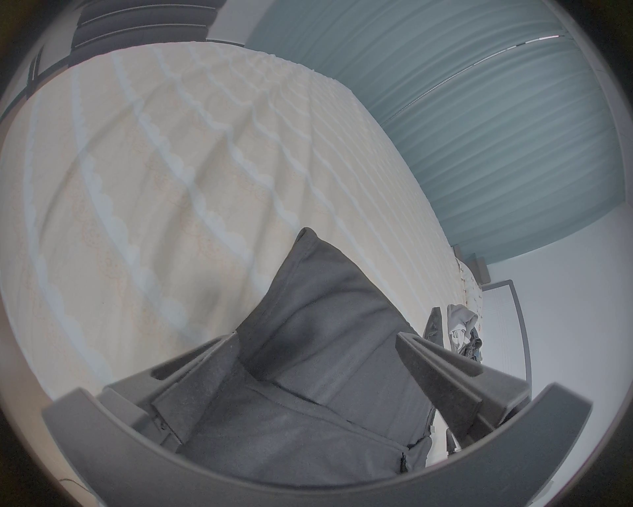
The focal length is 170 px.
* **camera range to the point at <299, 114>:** 12 inches
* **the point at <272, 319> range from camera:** 6 inches
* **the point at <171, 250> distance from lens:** 4 inches
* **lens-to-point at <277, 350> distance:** 5 inches
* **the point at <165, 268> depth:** 4 inches
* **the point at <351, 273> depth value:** 9 inches
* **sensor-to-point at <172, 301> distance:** 4 inches
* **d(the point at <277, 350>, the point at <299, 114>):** 16 inches
